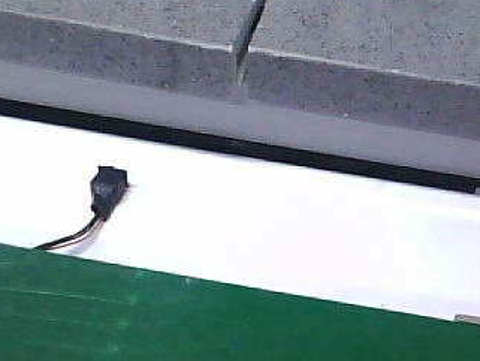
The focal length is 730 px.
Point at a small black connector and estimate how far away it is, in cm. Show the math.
Pixel: (109, 186)
Edges: (95, 213), (117, 168)
Size in pixels = √((117 − 95)² + (213 − 168)²) = 50 px
True size ≈ 3.6 cm
Depth = focal length × true size ÷ size in pixels = 730 × 3.6 ÷ 50 = 52.6 cm
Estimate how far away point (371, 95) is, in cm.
47.8
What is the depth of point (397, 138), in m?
0.516
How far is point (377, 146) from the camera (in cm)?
52.6
